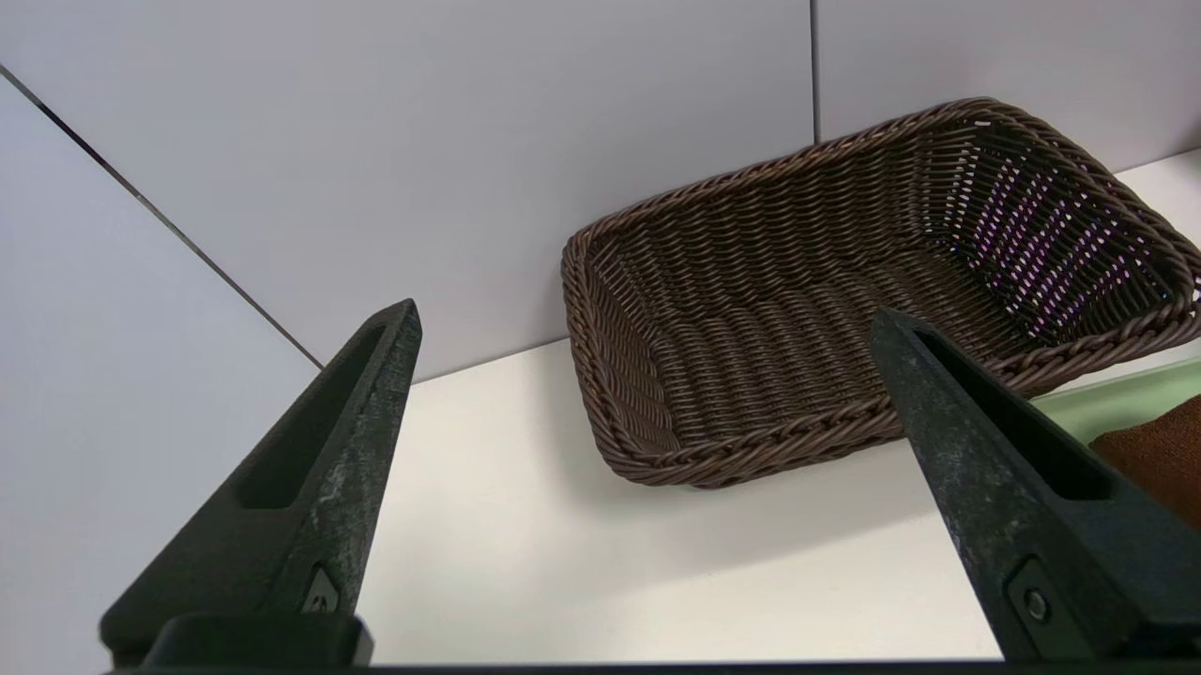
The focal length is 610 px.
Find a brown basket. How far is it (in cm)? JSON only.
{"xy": [750, 451], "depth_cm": 27.8}
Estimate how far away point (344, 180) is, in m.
0.369
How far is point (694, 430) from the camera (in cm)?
39.3
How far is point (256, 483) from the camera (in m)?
0.076
